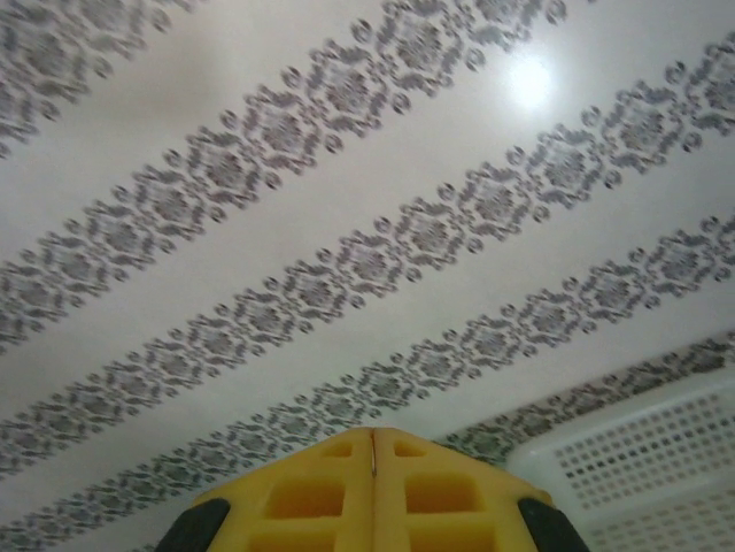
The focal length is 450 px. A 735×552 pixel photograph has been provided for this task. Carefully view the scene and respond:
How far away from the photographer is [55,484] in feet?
1.889

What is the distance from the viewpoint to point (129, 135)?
355 millimetres

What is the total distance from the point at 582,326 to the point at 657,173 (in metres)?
0.152

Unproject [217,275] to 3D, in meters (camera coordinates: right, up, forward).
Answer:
(-0.138, 0.005, 0.416)

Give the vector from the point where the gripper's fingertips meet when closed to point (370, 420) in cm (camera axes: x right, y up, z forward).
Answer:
(0.2, -12.0, 41.1)

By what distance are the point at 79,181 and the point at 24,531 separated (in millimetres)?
557

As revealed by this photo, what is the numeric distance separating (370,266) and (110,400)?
338 mm

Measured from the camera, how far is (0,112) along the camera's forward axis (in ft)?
1.143

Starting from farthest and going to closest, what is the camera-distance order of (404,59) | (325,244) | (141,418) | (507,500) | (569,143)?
(141,418) > (325,244) > (569,143) > (404,59) > (507,500)

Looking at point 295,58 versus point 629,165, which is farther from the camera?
point 629,165

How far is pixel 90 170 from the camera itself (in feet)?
1.214

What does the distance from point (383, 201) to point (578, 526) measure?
38.1 cm

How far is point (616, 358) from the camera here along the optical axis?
450 mm

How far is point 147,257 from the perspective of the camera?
1.339ft

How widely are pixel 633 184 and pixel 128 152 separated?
0.407 m

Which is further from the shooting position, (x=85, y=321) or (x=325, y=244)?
(x=85, y=321)

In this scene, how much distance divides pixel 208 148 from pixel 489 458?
44.8 centimetres

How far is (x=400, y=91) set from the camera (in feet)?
1.086

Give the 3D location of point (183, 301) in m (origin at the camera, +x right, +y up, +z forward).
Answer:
(-0.177, -0.020, 0.431)

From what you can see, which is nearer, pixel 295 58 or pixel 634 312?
pixel 295 58

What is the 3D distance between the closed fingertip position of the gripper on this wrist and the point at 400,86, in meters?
0.296

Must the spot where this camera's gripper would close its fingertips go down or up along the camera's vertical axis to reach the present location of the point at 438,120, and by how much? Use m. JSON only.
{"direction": "up", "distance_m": 0.156}

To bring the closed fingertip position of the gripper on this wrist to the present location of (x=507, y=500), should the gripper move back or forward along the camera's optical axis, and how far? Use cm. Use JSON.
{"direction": "back", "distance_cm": 3.0}

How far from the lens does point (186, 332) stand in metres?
0.450

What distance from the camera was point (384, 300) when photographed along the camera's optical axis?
0.424 metres

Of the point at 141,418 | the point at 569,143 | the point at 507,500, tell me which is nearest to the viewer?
the point at 507,500

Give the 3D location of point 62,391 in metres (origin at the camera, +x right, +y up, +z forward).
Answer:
(-0.338, -0.122, 0.495)
